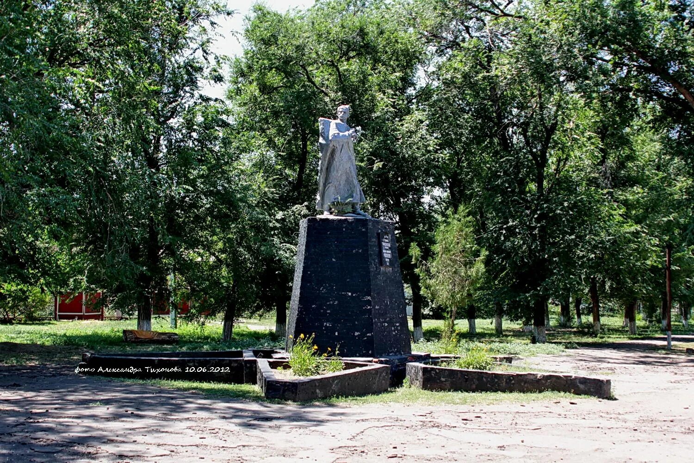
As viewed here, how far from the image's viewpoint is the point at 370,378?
29.3 ft

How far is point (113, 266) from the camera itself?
14172 mm

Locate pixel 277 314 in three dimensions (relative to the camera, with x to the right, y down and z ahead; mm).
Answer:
(-2713, 3235, 23703)

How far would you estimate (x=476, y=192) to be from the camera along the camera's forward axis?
2502 centimetres

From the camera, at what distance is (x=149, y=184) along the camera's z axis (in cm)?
1555

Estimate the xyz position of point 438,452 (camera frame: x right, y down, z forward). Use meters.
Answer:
(0.80, 1.91, 5.27)

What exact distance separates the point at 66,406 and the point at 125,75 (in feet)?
29.1

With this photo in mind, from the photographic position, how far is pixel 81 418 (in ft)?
20.2

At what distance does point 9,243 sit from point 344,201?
6333mm

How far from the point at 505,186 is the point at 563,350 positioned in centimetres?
670

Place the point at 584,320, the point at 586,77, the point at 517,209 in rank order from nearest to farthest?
the point at 586,77 → the point at 517,209 → the point at 584,320

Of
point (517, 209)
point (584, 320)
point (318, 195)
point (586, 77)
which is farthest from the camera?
point (584, 320)

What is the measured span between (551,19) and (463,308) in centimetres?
1048

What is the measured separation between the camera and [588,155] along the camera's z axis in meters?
23.3

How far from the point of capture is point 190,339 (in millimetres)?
21781

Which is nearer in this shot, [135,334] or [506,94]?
[135,334]

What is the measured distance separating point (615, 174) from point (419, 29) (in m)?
11.4

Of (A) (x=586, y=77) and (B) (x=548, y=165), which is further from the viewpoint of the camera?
(B) (x=548, y=165)

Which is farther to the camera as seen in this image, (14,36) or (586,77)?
(586,77)

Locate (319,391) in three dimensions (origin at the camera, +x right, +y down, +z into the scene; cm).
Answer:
(-36, 209, 797)

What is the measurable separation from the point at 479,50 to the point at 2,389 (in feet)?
63.0

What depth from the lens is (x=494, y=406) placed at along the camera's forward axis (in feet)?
26.1

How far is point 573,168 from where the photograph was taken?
24000 millimetres
